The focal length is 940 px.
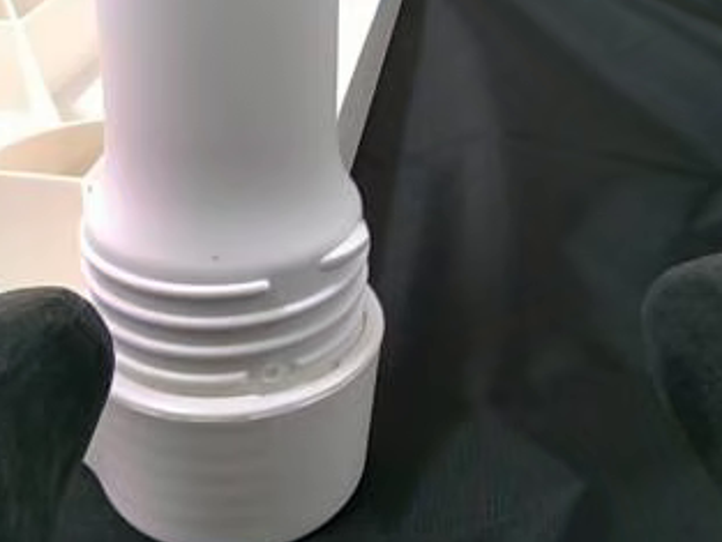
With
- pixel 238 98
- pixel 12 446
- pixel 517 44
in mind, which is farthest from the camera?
pixel 517 44

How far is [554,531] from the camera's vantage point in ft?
0.64

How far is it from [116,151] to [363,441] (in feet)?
0.25

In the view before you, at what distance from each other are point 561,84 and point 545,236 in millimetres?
129

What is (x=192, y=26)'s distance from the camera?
0.453ft

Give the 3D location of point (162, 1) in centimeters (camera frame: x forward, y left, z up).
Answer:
(13.6, 3.0, 4.0)

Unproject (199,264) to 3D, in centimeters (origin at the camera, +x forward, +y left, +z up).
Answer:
(15.1, 2.6, 0.1)

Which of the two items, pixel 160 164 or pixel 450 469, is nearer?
pixel 160 164

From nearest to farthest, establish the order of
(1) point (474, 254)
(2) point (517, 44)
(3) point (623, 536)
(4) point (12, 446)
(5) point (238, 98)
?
(4) point (12, 446)
(5) point (238, 98)
(3) point (623, 536)
(1) point (474, 254)
(2) point (517, 44)

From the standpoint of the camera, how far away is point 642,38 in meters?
0.44

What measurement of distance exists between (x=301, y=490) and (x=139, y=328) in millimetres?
44

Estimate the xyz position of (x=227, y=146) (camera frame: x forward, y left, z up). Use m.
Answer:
(0.147, 0.021, 0.020)

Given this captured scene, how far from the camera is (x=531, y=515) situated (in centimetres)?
20.0

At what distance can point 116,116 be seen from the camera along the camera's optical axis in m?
0.15

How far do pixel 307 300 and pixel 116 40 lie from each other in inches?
2.07

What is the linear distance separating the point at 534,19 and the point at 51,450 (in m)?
0.43

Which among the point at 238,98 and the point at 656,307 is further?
the point at 238,98

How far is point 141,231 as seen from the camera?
0.15m

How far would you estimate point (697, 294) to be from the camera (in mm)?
92

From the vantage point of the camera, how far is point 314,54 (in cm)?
15.1

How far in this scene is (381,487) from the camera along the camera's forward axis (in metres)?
0.20

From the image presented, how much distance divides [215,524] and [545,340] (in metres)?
0.11

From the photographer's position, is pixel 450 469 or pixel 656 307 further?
pixel 450 469
